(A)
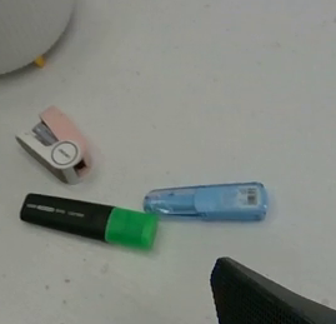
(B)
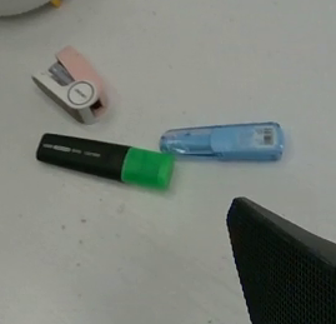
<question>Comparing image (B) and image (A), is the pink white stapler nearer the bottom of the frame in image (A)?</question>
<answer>yes</answer>
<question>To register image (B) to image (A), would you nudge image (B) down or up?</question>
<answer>down</answer>
